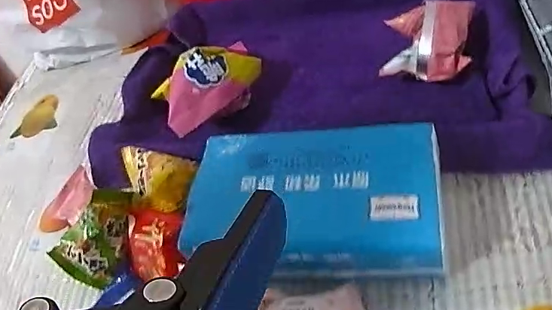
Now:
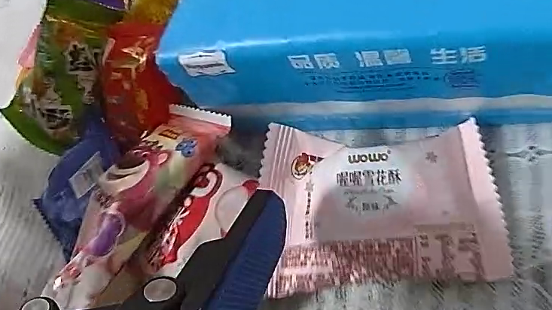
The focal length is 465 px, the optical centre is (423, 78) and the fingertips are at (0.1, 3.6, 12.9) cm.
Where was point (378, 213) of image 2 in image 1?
out of view
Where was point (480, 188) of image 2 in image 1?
out of view
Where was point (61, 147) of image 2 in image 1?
[100, 285]
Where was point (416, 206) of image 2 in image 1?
out of view
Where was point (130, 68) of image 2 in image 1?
[151, 241]
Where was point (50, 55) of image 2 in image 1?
[93, 227]
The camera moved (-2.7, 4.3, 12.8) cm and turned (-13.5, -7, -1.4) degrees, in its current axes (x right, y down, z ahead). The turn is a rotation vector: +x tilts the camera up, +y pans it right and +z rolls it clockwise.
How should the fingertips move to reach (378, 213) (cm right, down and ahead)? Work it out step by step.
In image 1: out of view, so can't triangulate
Depth by eye ~ 13.4 cm
Right of the camera ~ -1.4 cm
Down from the camera ~ 4.0 cm
Offset = (right, down, depth) - fingertips = (-1.4, 4.0, 13.4) - (0.1, 3.6, 12.9) = (-1.5, 0.4, 0.5) cm
Would closing now pinch that exact spot? yes
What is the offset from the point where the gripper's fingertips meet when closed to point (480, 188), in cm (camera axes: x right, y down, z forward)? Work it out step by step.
In image 1: out of view, so can't triangulate
Depth by eye ~ 14.1 cm
Right of the camera = (x - centre x) * depth / focal length = (480 - 423) * 14.1 / 465 = 1.7 cm
Down from the camera = (y - centre y) * depth / focal length = (188 - 78) * 14.1 / 465 = 3.3 cm
Offset = (right, down, depth) - fingertips = (1.7, 3.3, 14.1) - (0.1, 3.6, 12.9) = (1.6, -0.3, 1.2) cm
Would closing now pinch that exact spot? maybe
